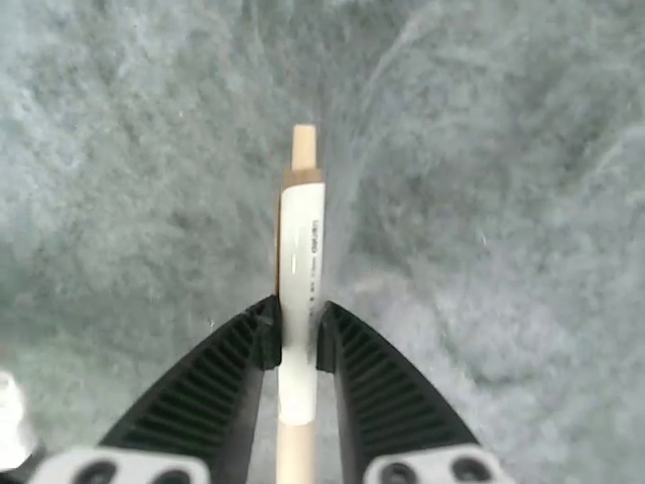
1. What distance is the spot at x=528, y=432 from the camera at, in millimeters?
Maybe 192 millimeters.
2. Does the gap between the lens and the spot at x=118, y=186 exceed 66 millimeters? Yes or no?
Yes.
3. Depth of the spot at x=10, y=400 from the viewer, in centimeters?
Close to 18.2 centimeters.
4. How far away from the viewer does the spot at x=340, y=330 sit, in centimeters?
Around 12.0 centimeters.
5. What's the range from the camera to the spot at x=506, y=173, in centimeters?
Somewhere near 14.9 centimeters.
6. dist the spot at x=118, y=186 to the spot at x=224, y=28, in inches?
Straight line: 2.5 inches.
